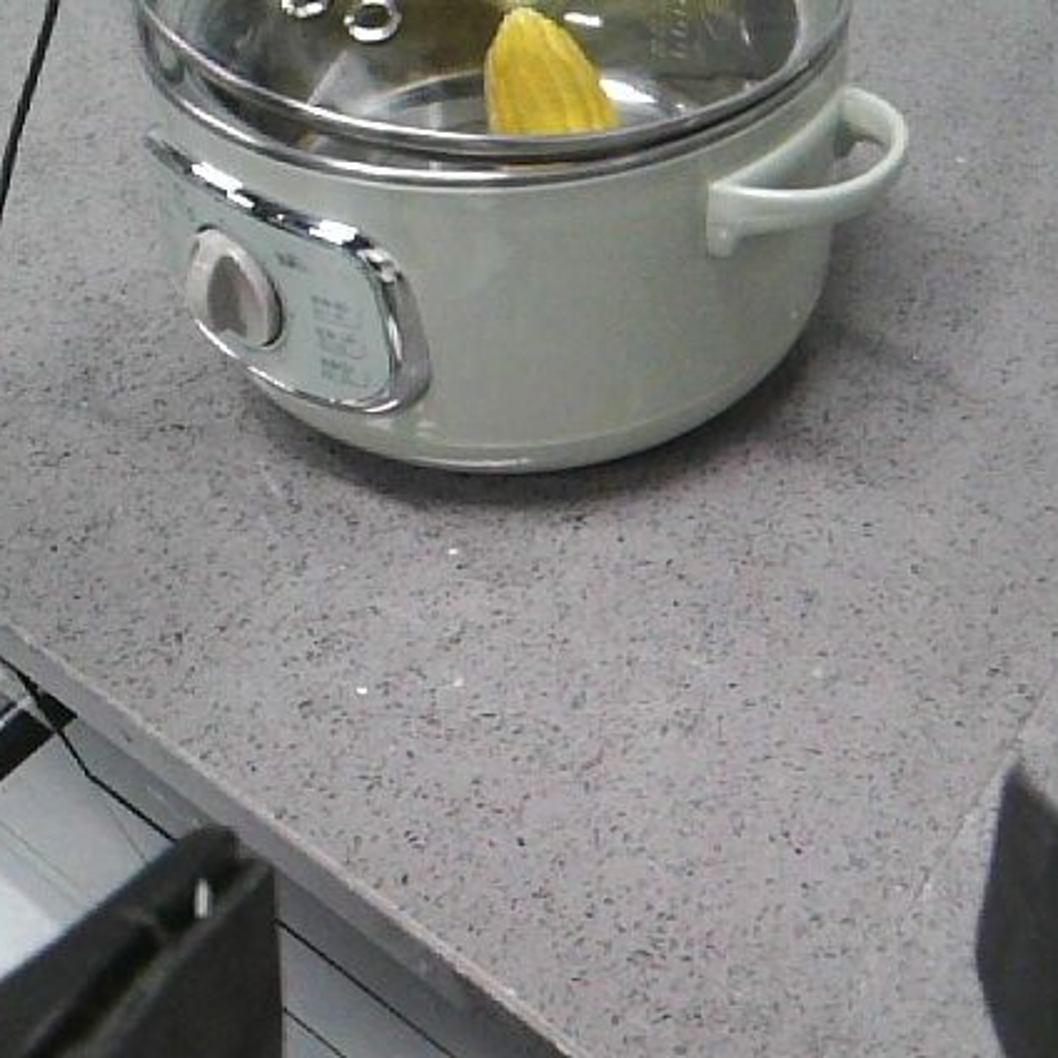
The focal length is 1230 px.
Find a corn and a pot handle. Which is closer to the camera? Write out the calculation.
Corn: pixel (542, 81), depth ≈ 45.2 cm
Pot handle: pixel (747, 205), depth ≈ 35.8 cm
Comparison: 35.8 < 45.2
Answer: pot handle
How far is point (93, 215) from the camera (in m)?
0.560
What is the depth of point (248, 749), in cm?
38.1
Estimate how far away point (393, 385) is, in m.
0.389
